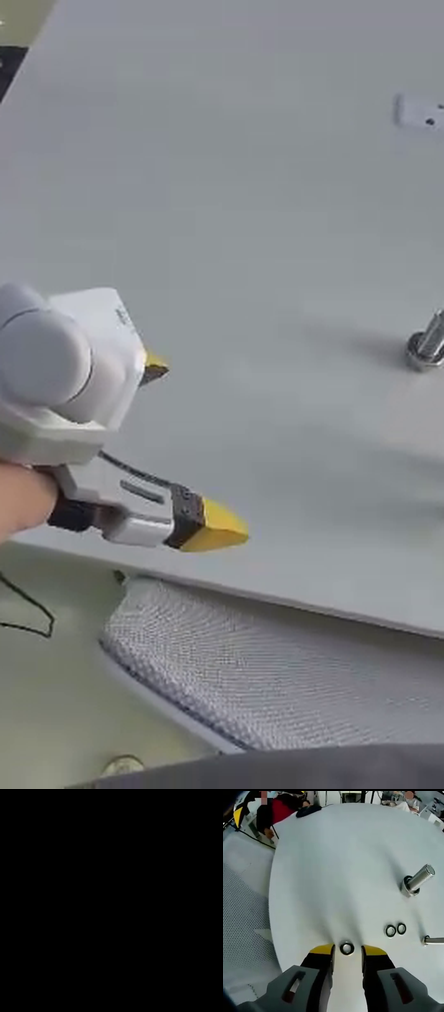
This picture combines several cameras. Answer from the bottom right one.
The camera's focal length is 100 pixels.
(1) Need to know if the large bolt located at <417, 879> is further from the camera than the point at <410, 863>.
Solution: nope
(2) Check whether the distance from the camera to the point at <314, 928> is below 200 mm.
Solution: yep
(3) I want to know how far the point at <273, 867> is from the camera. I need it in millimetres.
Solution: 183 mm
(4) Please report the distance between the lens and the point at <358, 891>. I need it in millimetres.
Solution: 141 mm
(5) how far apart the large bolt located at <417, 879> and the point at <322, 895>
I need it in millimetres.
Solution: 141 mm
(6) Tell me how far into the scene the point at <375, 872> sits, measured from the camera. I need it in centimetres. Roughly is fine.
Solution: 15 cm
